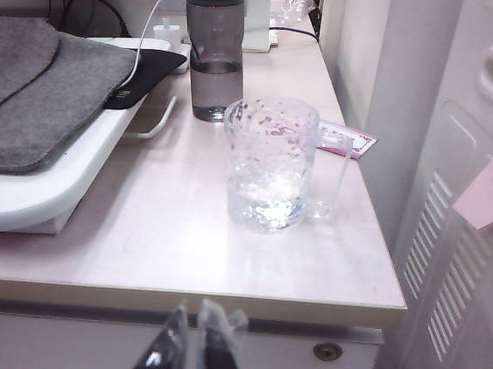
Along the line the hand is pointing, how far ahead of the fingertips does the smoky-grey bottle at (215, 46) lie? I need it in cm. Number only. 42.2
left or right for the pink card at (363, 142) right
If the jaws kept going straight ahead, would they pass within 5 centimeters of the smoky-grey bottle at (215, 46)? Yes.
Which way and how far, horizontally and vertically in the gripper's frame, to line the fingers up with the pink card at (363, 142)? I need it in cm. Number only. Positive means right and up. [16.3, -12.9]
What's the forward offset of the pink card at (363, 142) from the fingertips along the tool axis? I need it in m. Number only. 0.358
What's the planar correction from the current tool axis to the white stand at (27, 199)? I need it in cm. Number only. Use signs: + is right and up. [-14.1, -8.7]
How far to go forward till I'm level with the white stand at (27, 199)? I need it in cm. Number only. 17.5
